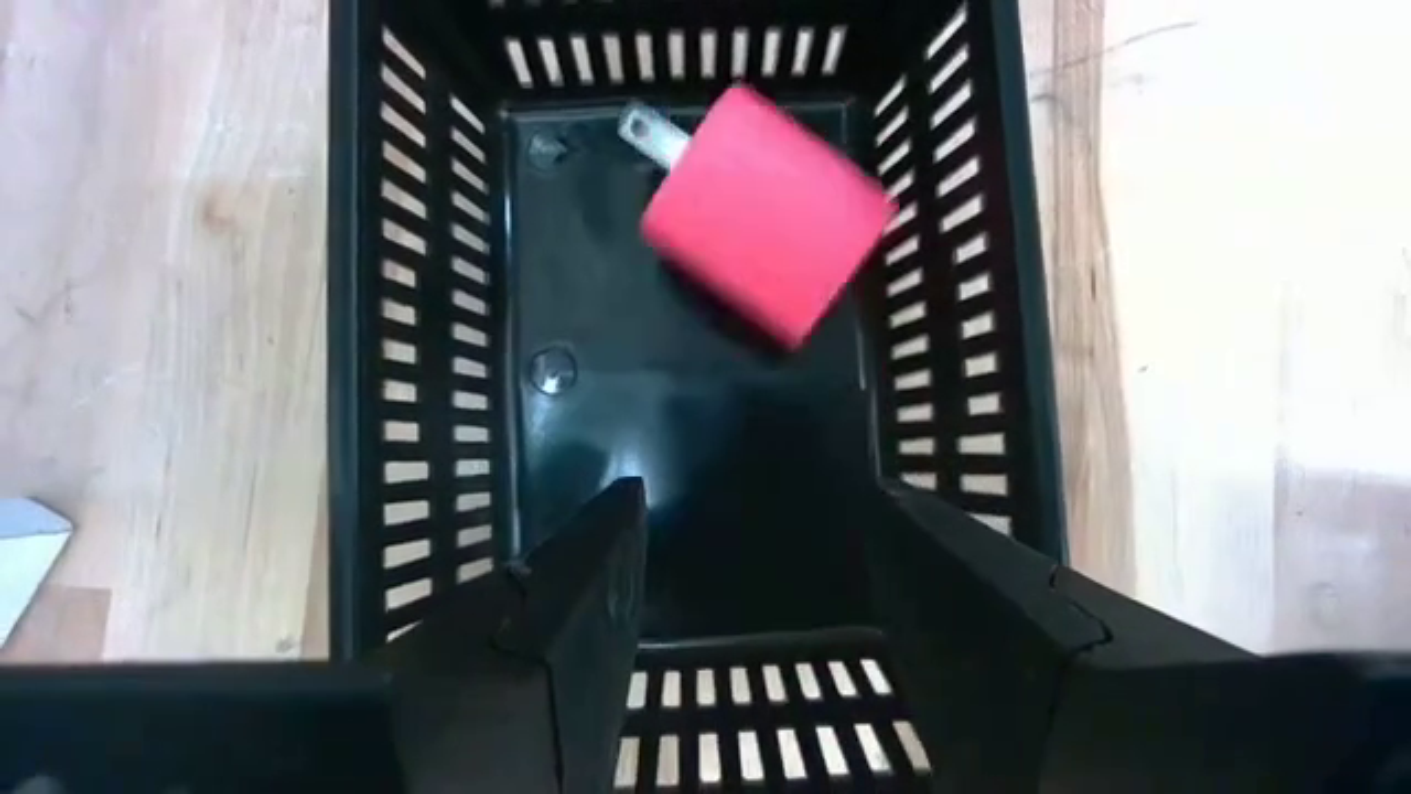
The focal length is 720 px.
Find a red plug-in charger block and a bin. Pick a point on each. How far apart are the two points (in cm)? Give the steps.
Red plug-in charger block: at (766, 217), depth ≈ 14.0 cm
Bin: at (552, 373), depth ≈ 16.7 cm
Difference across the image ≈ 5.6 cm
Depth difference = 16.7 − 14.0 = 2.7 cm
Total distance = √(difference across the image² + depth difference²) = √(5.6² + 2.7²) = 6.2 cm
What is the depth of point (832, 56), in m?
0.16
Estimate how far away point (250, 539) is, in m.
0.17
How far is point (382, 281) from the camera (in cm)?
12.2
